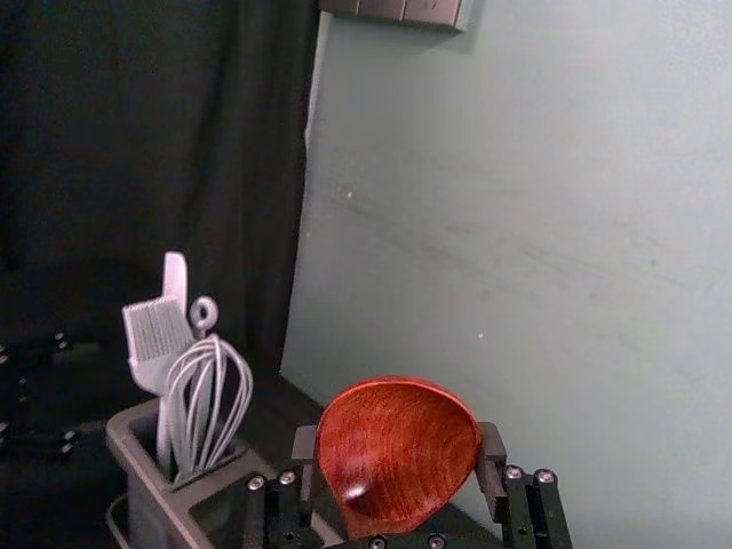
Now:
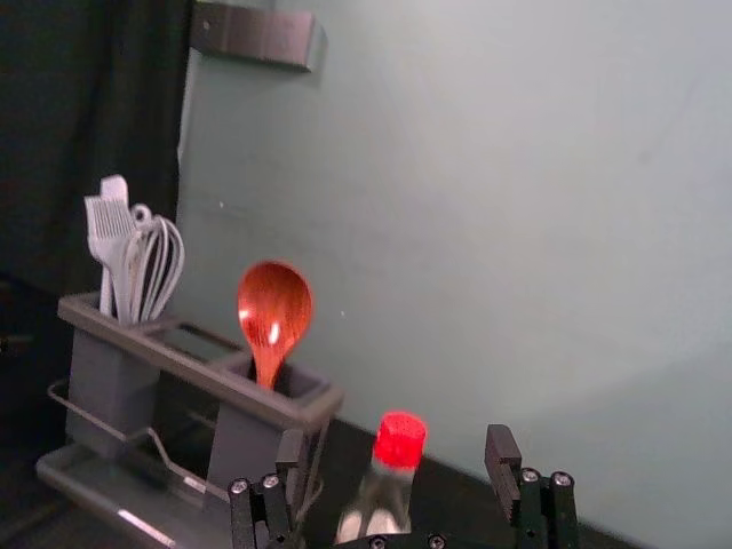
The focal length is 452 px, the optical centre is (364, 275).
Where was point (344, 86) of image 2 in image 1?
[507, 50]
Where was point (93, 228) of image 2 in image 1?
[132, 348]
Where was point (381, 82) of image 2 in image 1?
[561, 43]
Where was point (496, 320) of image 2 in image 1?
[703, 385]
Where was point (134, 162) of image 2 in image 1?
[259, 149]
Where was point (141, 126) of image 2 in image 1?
[267, 108]
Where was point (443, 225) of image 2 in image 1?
[634, 246]
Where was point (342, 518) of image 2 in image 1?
out of view
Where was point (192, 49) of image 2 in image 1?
[323, 13]
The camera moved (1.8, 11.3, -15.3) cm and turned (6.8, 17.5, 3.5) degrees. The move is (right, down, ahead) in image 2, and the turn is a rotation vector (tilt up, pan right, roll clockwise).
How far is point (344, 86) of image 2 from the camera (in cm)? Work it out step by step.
Match in image 1: (507, 50)
Lens distortion: small
With the camera's turn undone = (507, 50) rotated by (-6.8, -17.5, -3.5) degrees = (350, 118)
Disparity in y = 118 - 86 = 32 px
Pixels from centre = 118 - 275 = -157 px
Depth = (focal length * move down - pixels from centre * move ahead) / disparity = (452 * 11.3 - (-157) * (-15.3)) / 32 = (5107.6 - 2402.1) / 32 = 2705.5 / 32 = 84.5 cm
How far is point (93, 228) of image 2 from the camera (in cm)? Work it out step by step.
Match in image 1: (132, 348)
Lens distortion: small
With the camera's turn undone = (132, 348) rotated by (-6.8, -17.5, -3.5) degrees = (-87, 455)
Disparity in y = 455 - 228 = 227 px
Pixels from centre = 455 - 275 = 180 px
Depth = (focal length * move down - pixels from centre * move ahead) / disparity = (452 * 11.3 - 180 * (-15.3)) / 227 = (5107.6 - (-2754)) / 227 = 7861.6 / 227 = 34.6 cm
